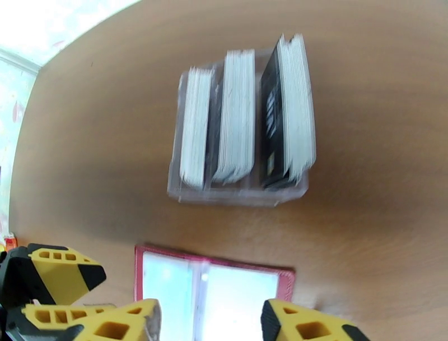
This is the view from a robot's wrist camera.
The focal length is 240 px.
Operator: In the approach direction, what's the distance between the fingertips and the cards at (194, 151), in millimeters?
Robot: 95 mm
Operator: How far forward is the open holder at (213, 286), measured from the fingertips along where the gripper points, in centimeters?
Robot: 7.8 cm
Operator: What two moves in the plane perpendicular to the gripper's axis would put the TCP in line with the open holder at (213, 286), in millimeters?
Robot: left 9 mm / down 88 mm
